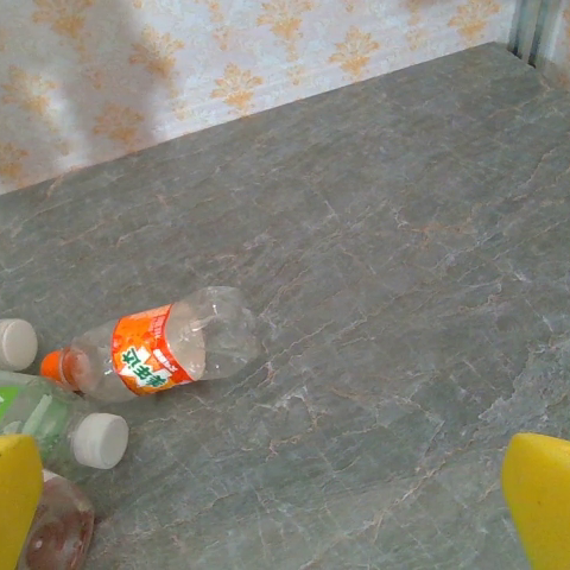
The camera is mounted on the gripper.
If a hand at the photo's centre retreats from the white cap located at column 101, row 441, does it go left or right? Answer: right
Should someone who says the orange-labelled bottle located at column 164, row 347 appears left of the gripper in the wrist camera view be corrected? Answer: no
Which of the white cap located at column 101, row 441 or the orange-labelled bottle located at column 164, row 347 sits with a smaller gap to the image's lower border? Answer: the white cap
